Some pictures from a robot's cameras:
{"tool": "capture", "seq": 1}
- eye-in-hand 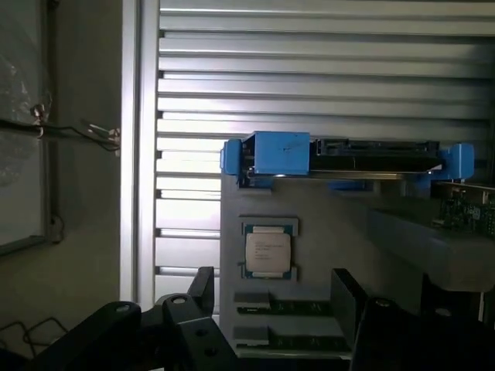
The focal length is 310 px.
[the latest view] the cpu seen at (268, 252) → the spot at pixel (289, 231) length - 0.03 m.
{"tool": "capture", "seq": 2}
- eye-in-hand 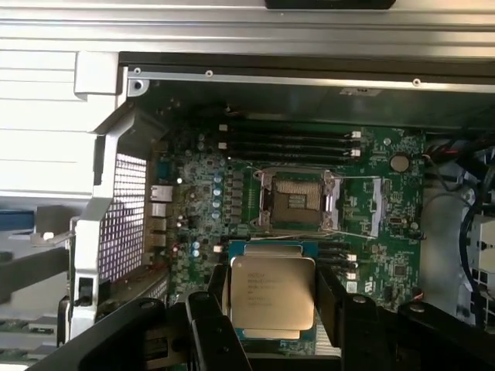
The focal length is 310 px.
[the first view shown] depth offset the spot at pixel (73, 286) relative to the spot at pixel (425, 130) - 0.87 m.
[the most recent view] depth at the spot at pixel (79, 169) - 0.39 m.
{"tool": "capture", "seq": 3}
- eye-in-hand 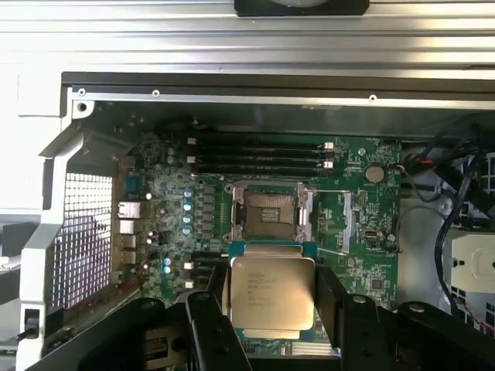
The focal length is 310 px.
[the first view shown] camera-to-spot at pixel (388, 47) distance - 0.30 m.
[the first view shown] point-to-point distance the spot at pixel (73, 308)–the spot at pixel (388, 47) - 1.34 m.
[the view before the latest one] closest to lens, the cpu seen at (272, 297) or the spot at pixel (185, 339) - The spot at pixel (185, 339).
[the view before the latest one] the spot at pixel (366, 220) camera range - 0.35 m.
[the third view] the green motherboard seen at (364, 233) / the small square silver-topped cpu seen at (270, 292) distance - 0.23 m.
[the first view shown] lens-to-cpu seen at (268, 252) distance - 0.29 m.
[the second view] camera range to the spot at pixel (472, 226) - 0.27 m.
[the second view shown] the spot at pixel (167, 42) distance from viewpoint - 0.38 m.
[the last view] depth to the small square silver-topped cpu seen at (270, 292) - 0.14 m.
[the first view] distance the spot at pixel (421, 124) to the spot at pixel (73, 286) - 1.29 m.
